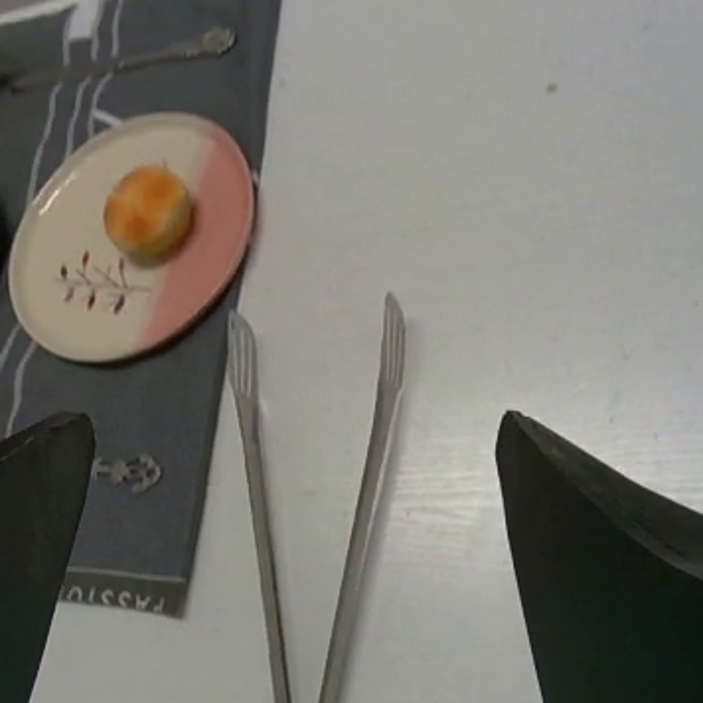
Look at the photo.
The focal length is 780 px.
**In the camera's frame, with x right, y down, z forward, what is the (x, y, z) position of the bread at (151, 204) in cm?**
(-12.0, -10.1, 53.7)

